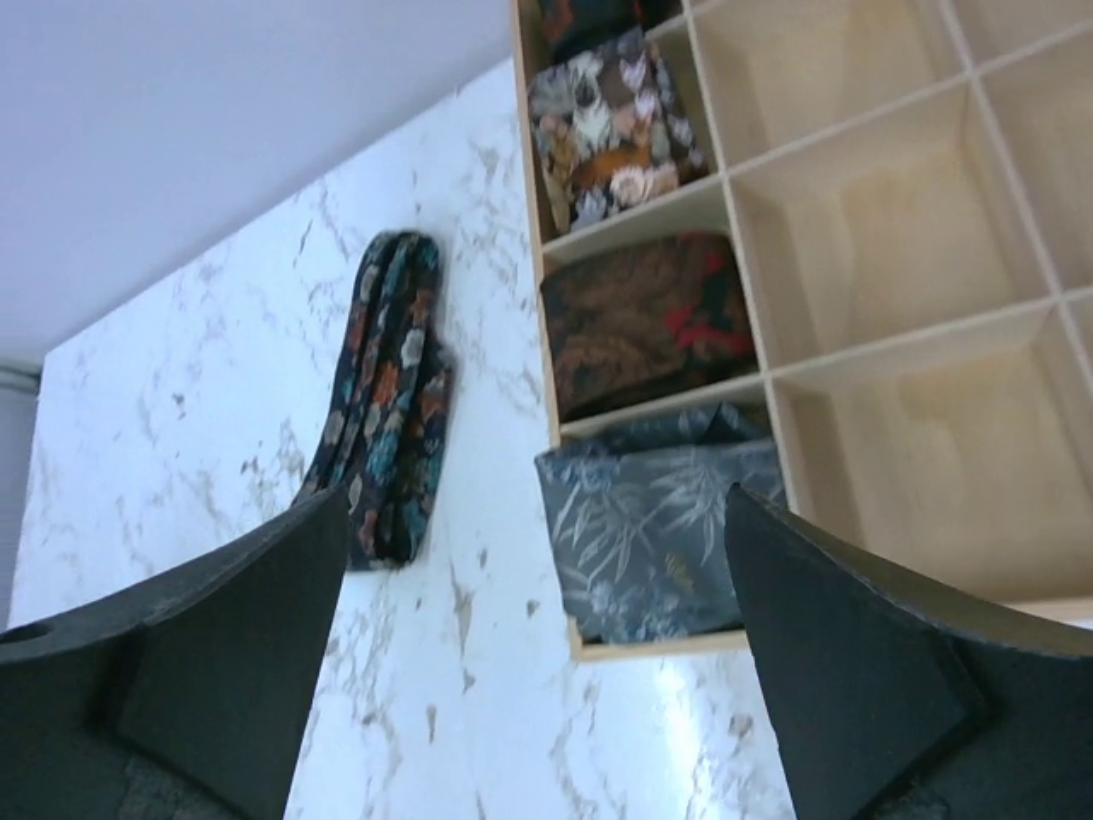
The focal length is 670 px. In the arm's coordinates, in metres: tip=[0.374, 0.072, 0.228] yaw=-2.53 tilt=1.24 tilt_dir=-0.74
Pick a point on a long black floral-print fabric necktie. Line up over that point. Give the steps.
Long black floral-print fabric necktie: pixel (381, 445)
Spot straight below the gripper: (771, 568)
Error right in the image ≈ -0.229 m
Error up in the image ≈ 0.088 m
Image right, in the arm's axes = (cos(yaw), sin(yaw)) = (cos(-2.53), sin(-2.53)) = (-0.819, -0.574)
Image up, in the arm's axes = (-sin(yaw), cos(yaw)) = (0.574, -0.819)
Move = error right · image right + error up · image up = -0.229 · (-0.819, -0.574) + 0.088 · (0.574, -0.819) = (0.238, 0.059) m
New position = tip + move = (0.374, 0.072) + (0.238, 0.059) = (0.612, 0.131) m
Length of the move = √(0.238² + 0.059²) = 0.245 m
Lined up before moving (within 0.02 m)? 0.245 ≥ 0.02, so no
